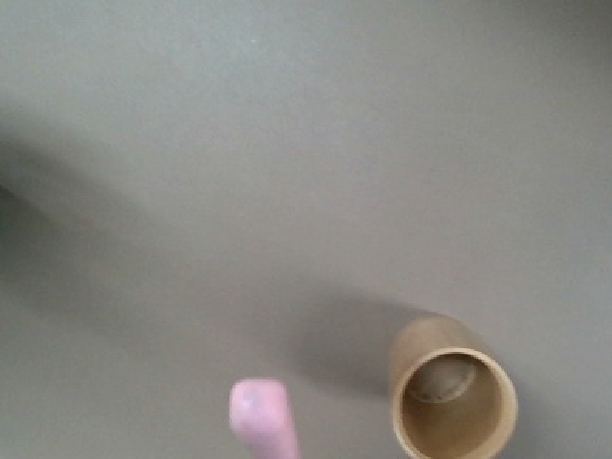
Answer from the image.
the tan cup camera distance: 19 in
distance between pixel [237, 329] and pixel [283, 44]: 9 in
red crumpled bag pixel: not in the image
